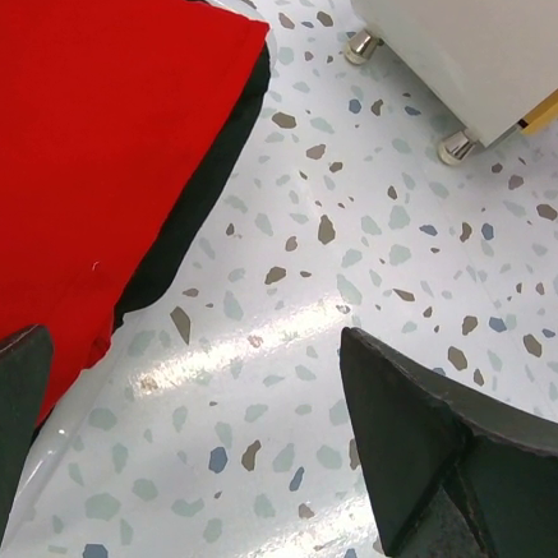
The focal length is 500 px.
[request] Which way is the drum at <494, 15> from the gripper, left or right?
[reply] Right!
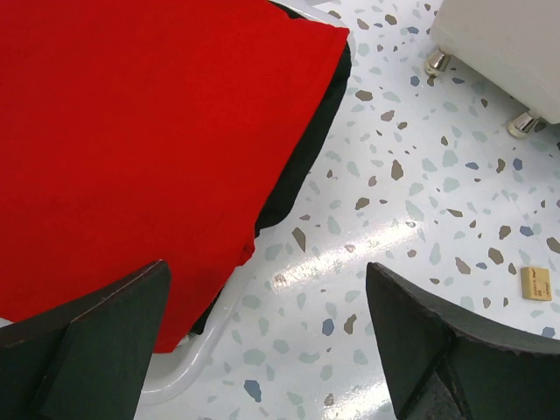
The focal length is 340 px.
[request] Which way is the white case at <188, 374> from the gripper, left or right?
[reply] Left!
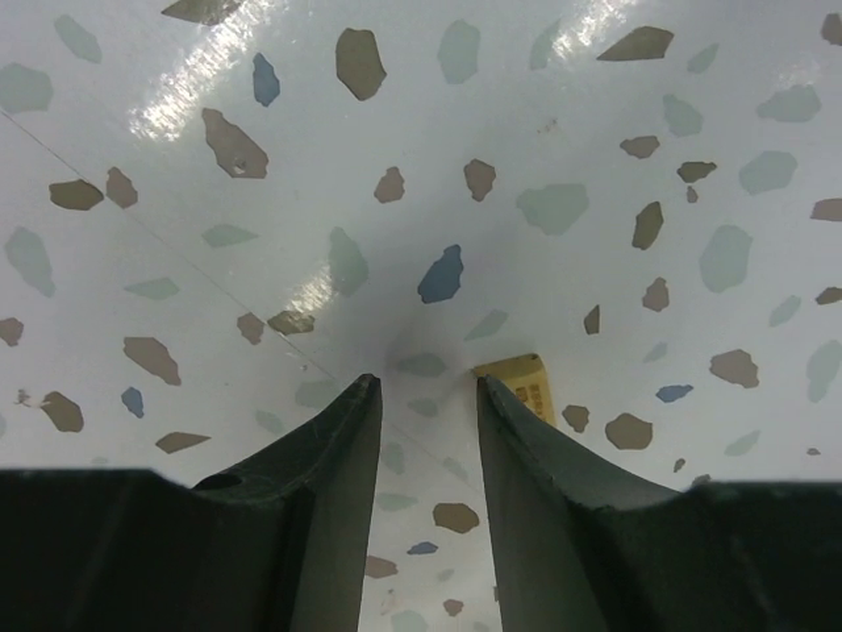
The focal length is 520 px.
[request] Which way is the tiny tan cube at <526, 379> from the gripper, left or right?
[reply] Right!
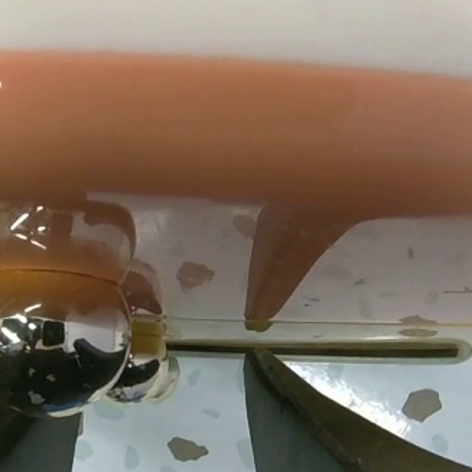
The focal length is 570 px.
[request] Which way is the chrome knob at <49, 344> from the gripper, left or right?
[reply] Left!
